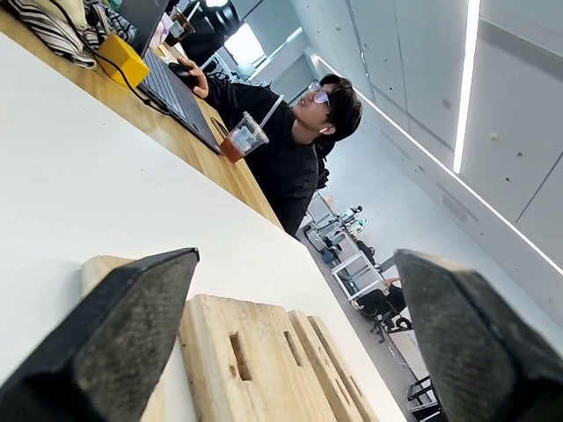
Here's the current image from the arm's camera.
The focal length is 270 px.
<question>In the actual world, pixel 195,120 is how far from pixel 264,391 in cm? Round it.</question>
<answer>66cm.</answer>
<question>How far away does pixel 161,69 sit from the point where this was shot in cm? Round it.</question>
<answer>69cm.</answer>
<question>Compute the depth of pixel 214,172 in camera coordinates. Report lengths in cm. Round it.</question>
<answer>57cm.</answer>
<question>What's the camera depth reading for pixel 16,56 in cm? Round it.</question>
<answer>23cm.</answer>
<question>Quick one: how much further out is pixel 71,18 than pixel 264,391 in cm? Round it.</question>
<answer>14cm.</answer>
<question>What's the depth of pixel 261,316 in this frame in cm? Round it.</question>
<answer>26cm.</answer>
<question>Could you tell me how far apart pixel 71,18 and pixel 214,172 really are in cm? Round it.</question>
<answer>30cm.</answer>
